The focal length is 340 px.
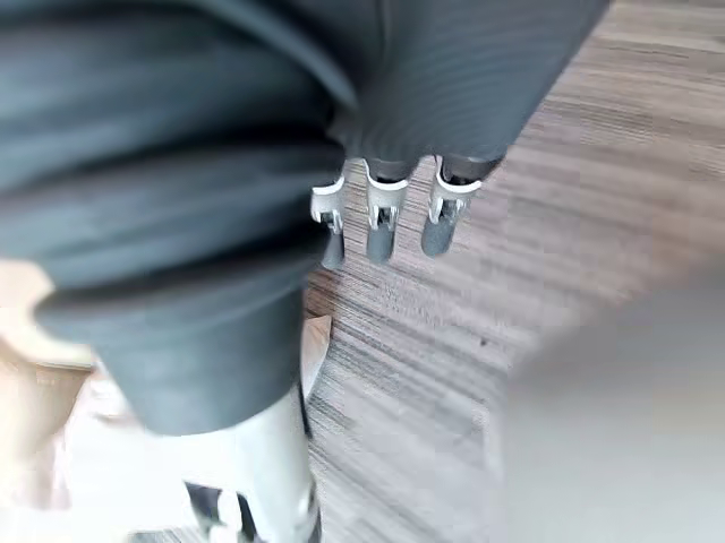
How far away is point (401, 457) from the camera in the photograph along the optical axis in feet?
1.922

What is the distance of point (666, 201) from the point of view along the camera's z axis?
1.614 feet

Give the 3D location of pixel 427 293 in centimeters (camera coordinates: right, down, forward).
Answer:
(13.6, 1.4, 62.1)

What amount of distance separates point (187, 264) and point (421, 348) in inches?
23.12

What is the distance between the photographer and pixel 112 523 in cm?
45.3

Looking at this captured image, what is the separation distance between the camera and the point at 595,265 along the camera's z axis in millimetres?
516

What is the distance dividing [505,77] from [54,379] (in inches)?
24.87

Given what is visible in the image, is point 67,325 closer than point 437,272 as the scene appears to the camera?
Yes

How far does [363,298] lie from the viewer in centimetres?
67.6

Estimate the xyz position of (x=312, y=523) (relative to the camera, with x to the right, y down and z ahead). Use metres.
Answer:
(-0.009, 0.050, 0.072)

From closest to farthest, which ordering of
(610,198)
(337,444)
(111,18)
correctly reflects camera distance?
(111,18)
(610,198)
(337,444)

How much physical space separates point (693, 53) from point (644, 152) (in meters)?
0.181

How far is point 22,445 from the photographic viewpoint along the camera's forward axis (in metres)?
0.466

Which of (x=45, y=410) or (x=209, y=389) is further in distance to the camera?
(x=45, y=410)

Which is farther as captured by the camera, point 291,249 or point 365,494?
point 365,494

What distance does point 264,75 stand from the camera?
4.4cm

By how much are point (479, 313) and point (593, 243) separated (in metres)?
0.198

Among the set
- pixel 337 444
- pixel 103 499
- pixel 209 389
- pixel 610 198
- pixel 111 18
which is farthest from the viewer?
pixel 337 444

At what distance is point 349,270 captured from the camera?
2.299ft

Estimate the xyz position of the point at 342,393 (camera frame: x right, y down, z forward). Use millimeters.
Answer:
(-20, 206, 656)

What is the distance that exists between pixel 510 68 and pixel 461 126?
1.3 centimetres

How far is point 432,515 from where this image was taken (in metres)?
0.546

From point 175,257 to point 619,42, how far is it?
0.807 metres
